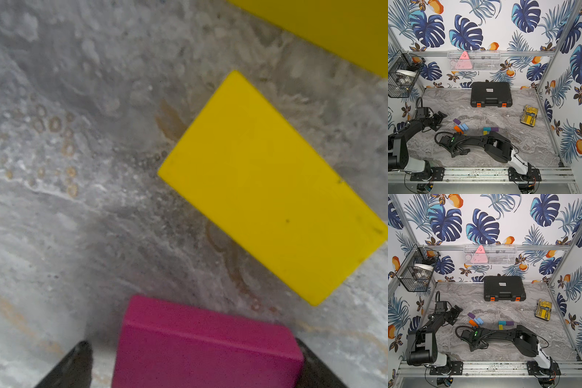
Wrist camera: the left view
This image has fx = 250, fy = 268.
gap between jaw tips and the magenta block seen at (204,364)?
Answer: 14 mm
